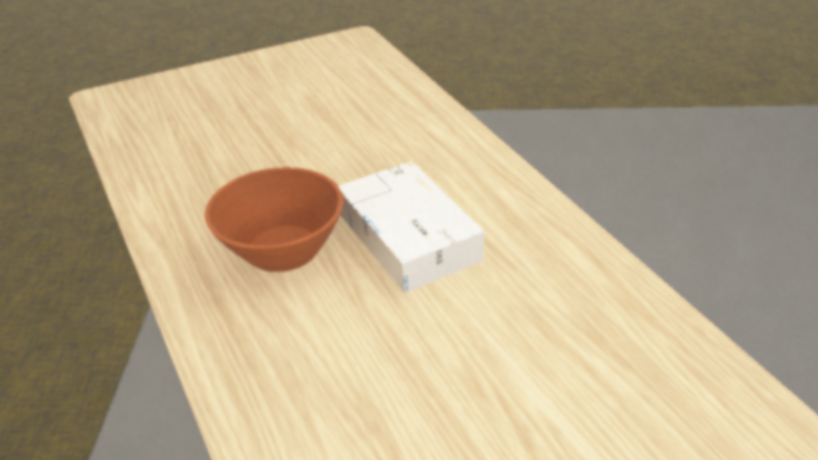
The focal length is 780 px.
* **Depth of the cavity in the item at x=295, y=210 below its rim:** 1.4 inches
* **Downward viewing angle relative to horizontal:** 38°
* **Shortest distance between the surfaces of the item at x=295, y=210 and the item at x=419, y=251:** 0.3 inches
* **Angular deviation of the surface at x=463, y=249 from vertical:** 0°
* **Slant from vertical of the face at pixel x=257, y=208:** 30°
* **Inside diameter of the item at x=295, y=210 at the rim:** 3.4 inches
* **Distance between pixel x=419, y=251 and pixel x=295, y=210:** 4.6 inches
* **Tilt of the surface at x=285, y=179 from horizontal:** 67°
